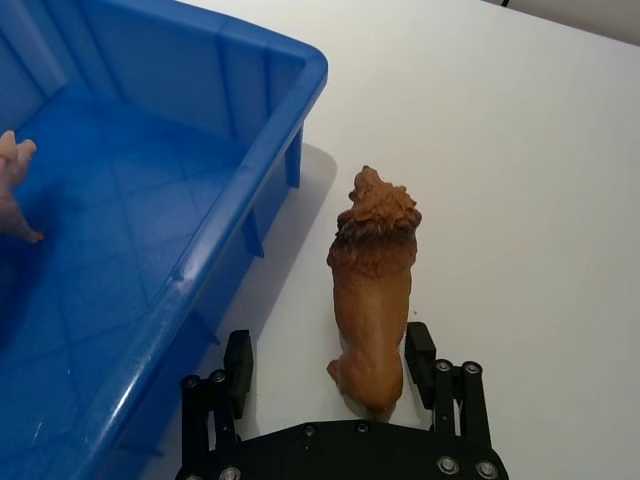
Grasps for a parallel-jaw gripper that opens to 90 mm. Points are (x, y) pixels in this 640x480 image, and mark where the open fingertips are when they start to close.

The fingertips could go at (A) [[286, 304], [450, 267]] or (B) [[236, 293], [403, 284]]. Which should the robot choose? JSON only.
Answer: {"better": "A", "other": "blocked"}

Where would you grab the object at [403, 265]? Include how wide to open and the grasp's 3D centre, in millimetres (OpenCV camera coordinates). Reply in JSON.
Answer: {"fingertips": [[306, 300], [436, 293]], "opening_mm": 53, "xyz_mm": [22, 22, 155]}

